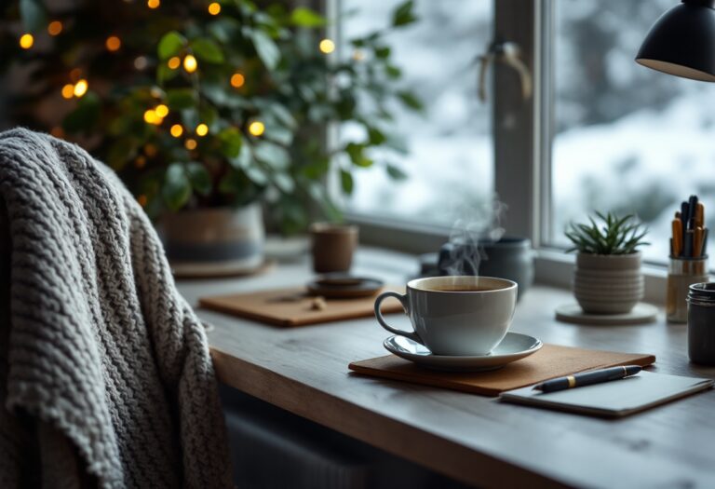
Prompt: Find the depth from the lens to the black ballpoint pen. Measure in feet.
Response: Depth: 4.3 ft.

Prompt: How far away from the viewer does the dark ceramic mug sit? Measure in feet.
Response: About 5.7 ft.

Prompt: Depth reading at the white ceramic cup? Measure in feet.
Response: About 4.5 ft from the camera.

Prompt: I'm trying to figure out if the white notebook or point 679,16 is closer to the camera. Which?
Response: The closer one is the white notebook.

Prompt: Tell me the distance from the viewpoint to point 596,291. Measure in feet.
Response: That's 5.4 ft.

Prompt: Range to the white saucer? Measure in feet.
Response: That's 4.5 ft.

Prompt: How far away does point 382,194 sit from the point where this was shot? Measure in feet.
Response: Around 8.2 ft.

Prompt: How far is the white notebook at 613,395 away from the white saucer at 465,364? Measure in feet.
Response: approx 0.5 ft

